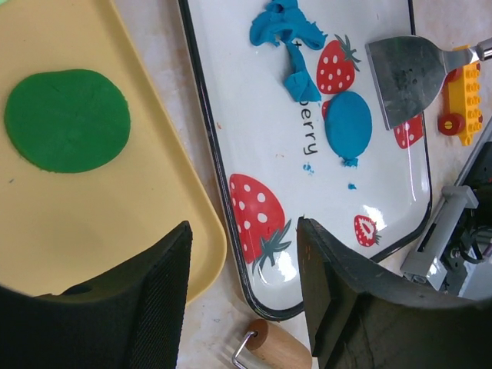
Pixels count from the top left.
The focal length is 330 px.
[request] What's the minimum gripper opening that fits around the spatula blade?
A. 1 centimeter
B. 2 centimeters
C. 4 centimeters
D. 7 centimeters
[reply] D. 7 centimeters
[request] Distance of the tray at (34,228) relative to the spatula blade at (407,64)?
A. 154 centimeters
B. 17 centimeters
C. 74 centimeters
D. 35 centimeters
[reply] D. 35 centimeters
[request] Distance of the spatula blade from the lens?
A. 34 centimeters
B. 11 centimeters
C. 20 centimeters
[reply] A. 34 centimeters
